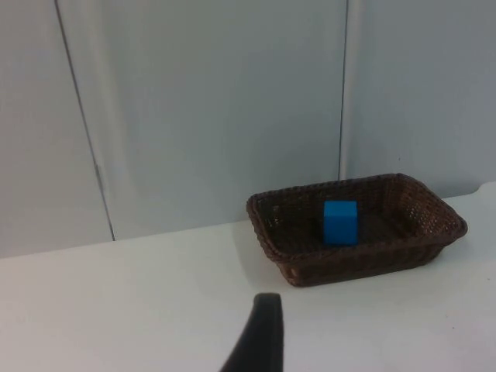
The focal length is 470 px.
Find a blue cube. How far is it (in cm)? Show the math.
Pixel: (340, 222)
Opposite edges: (323, 223), (357, 223)
Size in the image = 357 - 323 = 34 px
Real size ≈ 5.0 cm
Distance = focal length * real size / size in the image = 470 * 5.0 / 34 = 69.1 cm
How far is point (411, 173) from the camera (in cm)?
86.3
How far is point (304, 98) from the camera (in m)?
0.745
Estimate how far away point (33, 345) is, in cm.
60.7
